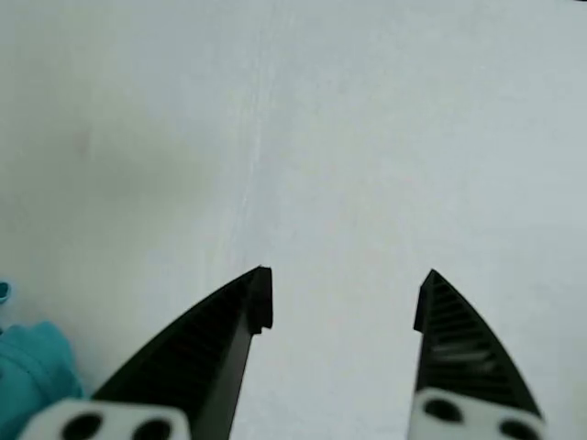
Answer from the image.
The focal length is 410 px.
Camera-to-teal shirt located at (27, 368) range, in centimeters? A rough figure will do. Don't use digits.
twenty-one centimetres
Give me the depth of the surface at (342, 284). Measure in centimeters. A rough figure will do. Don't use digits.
twenty-six centimetres
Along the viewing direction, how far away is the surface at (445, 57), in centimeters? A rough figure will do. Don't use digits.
twenty-nine centimetres
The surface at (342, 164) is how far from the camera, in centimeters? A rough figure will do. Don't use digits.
twenty-eight centimetres
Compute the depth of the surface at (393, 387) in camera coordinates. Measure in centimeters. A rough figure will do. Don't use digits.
twenty-five centimetres
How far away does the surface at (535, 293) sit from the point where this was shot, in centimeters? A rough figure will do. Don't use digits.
twenty-six centimetres
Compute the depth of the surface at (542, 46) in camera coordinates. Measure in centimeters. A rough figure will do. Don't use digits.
thirty centimetres
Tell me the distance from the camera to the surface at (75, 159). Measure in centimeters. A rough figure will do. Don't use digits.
twenty-seven centimetres
